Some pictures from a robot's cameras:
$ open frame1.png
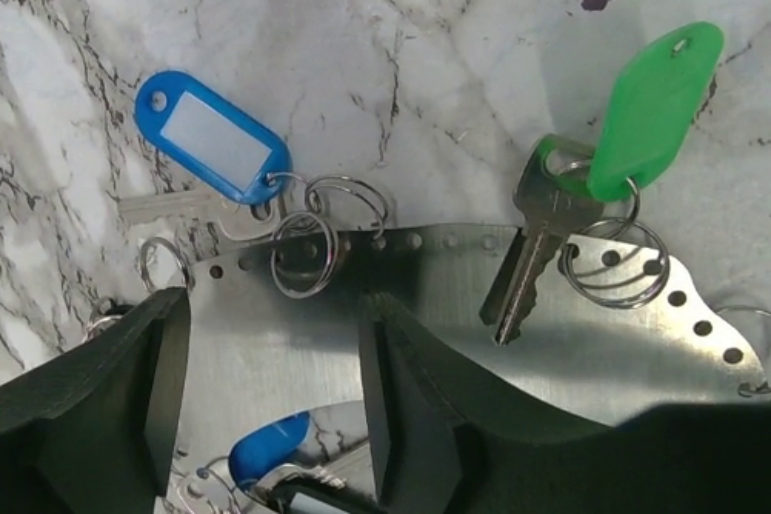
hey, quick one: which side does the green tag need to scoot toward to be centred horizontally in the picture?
left
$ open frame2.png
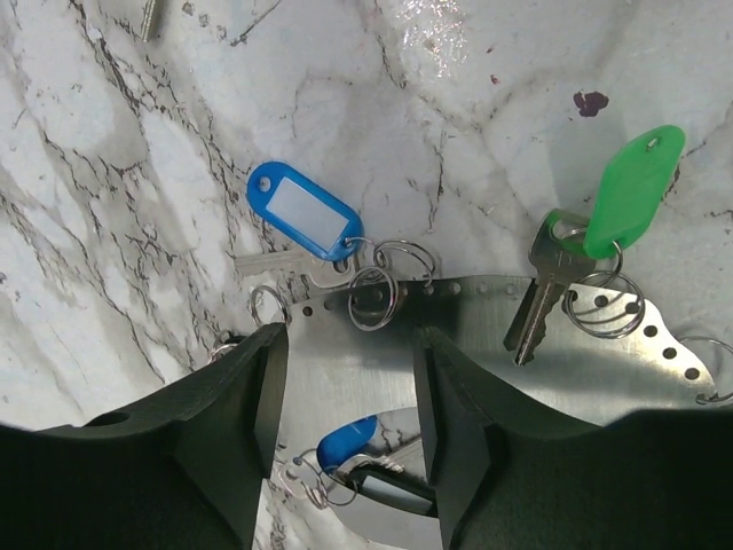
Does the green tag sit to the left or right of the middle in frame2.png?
right
